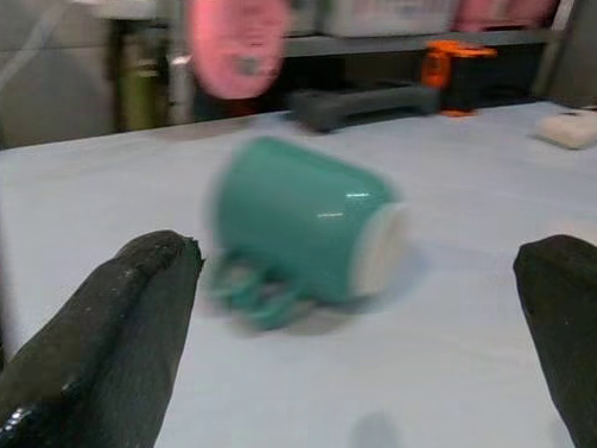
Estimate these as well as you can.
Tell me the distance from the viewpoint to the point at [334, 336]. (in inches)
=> Roughly 10.2 inches.
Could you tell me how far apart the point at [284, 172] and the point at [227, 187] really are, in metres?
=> Roughly 0.034 metres.
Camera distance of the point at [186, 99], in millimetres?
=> Roughly 546 millimetres.
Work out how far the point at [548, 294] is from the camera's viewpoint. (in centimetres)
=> Roughly 8.6 centimetres.
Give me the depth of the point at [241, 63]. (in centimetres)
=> Roughly 48.9 centimetres.
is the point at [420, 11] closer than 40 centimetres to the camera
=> No.
